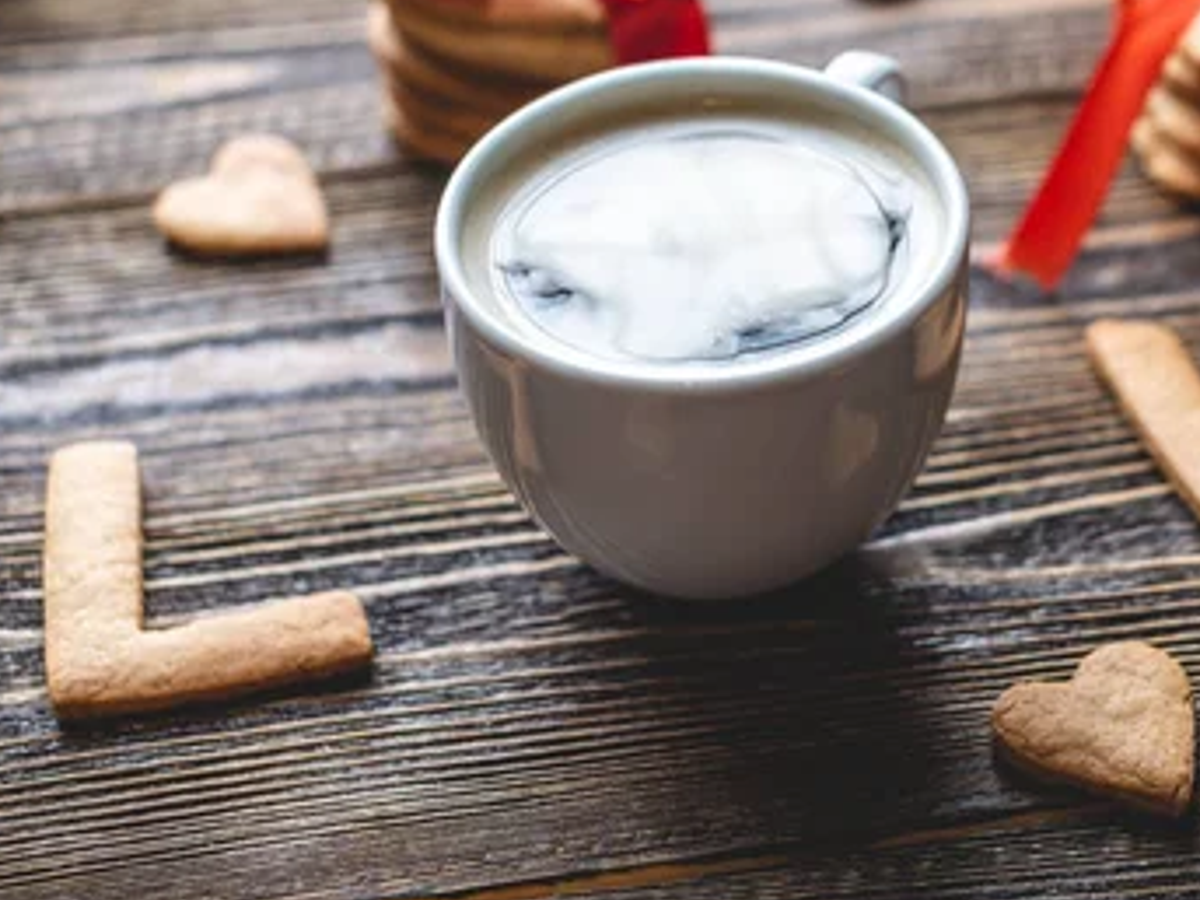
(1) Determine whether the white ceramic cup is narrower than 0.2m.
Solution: Yes
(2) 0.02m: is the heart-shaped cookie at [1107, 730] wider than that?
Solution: Yes
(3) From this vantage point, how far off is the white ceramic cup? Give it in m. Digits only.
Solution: 0.480
